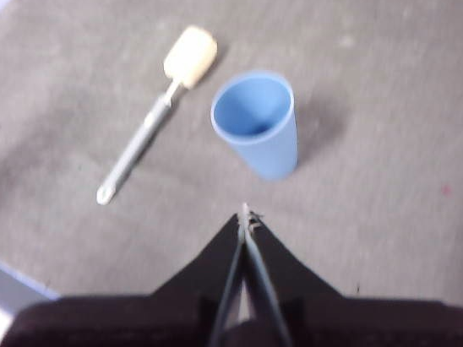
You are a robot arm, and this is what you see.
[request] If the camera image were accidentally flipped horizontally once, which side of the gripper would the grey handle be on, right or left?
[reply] Right
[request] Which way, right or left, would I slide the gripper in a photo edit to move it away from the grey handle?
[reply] Right
